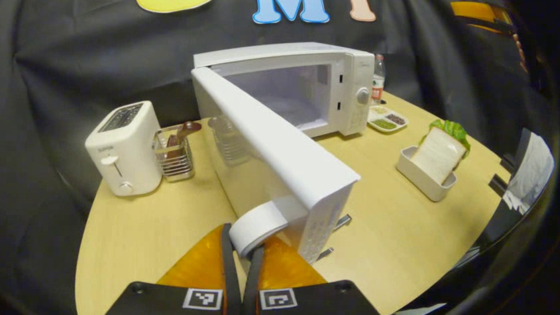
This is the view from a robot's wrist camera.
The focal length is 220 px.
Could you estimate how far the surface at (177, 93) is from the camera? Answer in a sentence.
In this image, the depth of the surface at (177, 93) is roughly 64.4 centimetres.
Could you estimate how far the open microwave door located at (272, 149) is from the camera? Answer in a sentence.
In this image, the depth of the open microwave door located at (272, 149) is roughly 12.5 centimetres.
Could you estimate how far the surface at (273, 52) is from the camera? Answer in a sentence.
In this image, the depth of the surface at (273, 52) is roughly 40.9 centimetres.
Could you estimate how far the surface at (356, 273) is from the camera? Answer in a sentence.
In this image, the depth of the surface at (356, 273) is roughly 27.4 centimetres.
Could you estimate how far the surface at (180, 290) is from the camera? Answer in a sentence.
In this image, the depth of the surface at (180, 290) is roughly 6.4 centimetres.
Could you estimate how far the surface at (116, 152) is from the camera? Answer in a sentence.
In this image, the depth of the surface at (116, 152) is roughly 32.1 centimetres.
